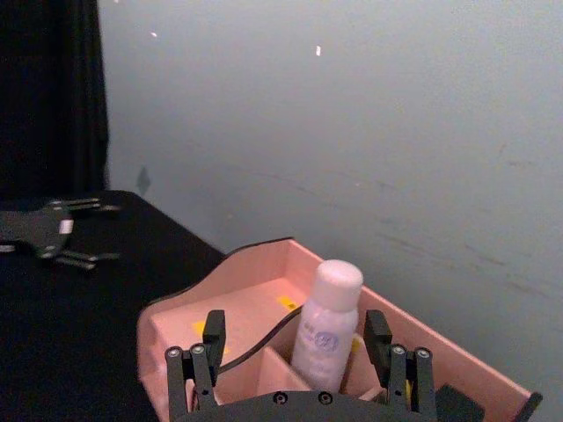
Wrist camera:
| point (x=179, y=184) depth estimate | 74 centimeters |
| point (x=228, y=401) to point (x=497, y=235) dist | 29 centimeters |
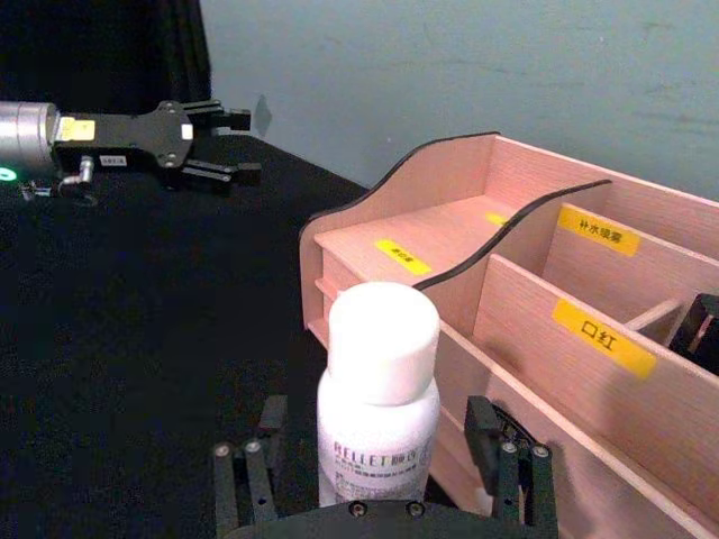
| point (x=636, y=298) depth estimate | 25 centimeters |
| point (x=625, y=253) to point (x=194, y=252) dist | 39 centimeters |
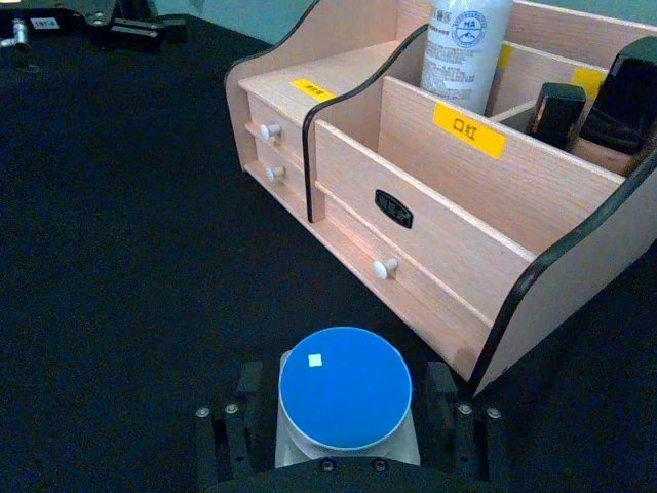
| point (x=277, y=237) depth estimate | 31 centimeters |
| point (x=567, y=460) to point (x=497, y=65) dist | 23 centimeters |
